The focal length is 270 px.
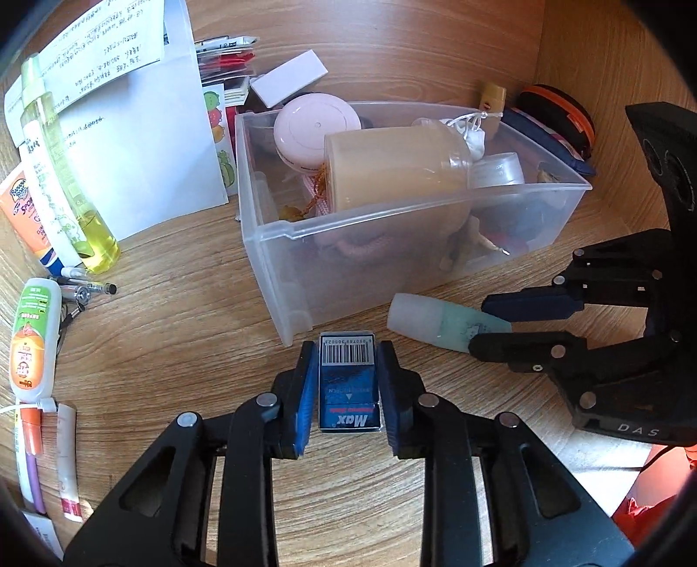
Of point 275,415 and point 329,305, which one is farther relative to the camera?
point 329,305

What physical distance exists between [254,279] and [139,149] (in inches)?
6.05

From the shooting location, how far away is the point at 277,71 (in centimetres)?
19.1

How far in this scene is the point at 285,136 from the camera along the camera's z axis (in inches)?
6.15

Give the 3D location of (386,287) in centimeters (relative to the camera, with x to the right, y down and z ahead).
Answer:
(2.0, 0.3, 14.0)

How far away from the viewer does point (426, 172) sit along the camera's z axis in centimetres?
11.1

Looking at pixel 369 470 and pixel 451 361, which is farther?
pixel 451 361

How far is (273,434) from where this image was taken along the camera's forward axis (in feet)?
0.22

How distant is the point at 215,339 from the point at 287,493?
3.64 inches

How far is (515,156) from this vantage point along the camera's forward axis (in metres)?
0.17

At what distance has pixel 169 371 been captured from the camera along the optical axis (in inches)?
4.83

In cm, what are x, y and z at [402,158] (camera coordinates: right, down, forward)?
(2.4, -5.6, 11.0)

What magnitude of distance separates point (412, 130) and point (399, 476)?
0.546 ft

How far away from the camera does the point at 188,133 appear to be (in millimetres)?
160

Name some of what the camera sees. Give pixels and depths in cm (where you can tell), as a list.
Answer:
- large translucent amber jar [392, 170]: 11.0 cm
- barcode label [348, 353]: 12.0 cm
- orange-and-white tube [32, 340]
- round pink case [316, 128]: 15.9 cm
- wood-grain desk [174, 340]: 13.5 cm
- clear plastic storage bin [392, 261]

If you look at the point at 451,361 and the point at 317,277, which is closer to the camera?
the point at 317,277

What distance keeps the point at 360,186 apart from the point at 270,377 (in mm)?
102

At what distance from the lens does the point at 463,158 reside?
0.360ft
